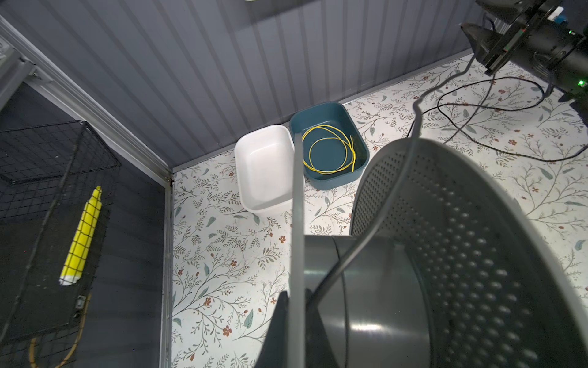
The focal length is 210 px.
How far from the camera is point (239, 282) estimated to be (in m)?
0.470

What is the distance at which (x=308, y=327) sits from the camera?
0.070 metres

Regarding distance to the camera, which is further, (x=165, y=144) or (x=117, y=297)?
(x=165, y=144)

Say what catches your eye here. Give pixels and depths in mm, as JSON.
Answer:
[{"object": "teal bin", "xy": [337, 182], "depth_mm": 496}]

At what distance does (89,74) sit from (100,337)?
50.1cm

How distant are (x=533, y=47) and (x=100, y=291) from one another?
2.763ft

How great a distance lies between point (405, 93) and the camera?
64.9 centimetres

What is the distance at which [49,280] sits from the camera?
22.0 cm

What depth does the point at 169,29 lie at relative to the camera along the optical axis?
0.438 metres

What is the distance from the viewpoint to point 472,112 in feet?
1.873

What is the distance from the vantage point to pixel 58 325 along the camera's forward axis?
210 millimetres

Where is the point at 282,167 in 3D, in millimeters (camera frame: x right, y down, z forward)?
(-34, -44, 599)

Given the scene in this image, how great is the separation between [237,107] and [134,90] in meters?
0.250

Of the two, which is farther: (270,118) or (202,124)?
(270,118)

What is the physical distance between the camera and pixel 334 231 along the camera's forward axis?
0.486 metres

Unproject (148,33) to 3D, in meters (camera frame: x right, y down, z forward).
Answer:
(-0.306, -0.295, 0.433)

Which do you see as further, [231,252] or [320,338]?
[231,252]

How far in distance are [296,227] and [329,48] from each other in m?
0.629
